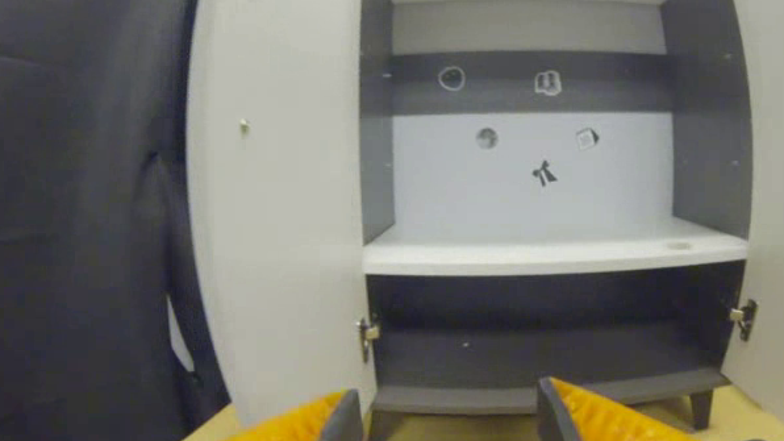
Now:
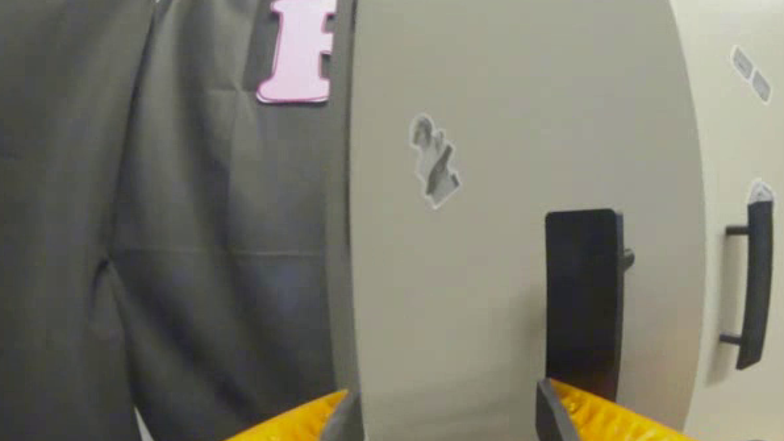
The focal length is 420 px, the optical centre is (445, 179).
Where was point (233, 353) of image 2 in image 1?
hidden
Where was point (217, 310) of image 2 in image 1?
hidden
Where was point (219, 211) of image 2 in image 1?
hidden
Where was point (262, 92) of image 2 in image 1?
hidden
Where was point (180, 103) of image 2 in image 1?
hidden
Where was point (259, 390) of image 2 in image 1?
hidden
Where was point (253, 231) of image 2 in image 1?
hidden
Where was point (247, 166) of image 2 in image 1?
hidden
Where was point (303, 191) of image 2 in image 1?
hidden
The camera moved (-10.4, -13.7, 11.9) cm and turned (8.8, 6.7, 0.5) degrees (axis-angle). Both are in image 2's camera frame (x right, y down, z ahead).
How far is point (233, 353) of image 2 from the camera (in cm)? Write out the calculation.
Same point in image 1: hidden, so can't triangulate
Depth ≈ 72.7 cm
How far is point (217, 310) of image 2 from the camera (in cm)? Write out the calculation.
Same point in image 1: hidden, so can't triangulate
Depth ≈ 74.0 cm
